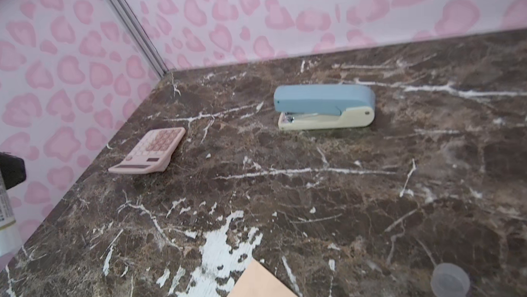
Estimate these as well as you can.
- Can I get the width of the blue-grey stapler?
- 65 mm
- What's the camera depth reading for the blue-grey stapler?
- 403 mm
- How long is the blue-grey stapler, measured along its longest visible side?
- 145 mm
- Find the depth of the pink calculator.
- 533 mm
